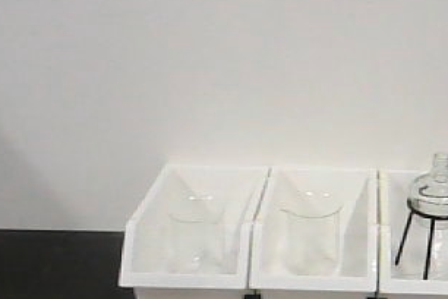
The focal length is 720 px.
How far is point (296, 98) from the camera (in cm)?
101.6
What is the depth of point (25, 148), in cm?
107.3
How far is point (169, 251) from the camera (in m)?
1.017
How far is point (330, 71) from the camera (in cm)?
99.5
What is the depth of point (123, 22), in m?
0.983
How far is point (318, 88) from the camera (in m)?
1.008
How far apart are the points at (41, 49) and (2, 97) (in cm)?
9.9
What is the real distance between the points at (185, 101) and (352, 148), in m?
0.247
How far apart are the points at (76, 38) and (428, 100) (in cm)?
49.5
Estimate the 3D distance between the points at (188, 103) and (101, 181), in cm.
18.8
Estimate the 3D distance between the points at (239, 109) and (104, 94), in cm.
19.4
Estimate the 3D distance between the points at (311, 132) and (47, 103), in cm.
38.3
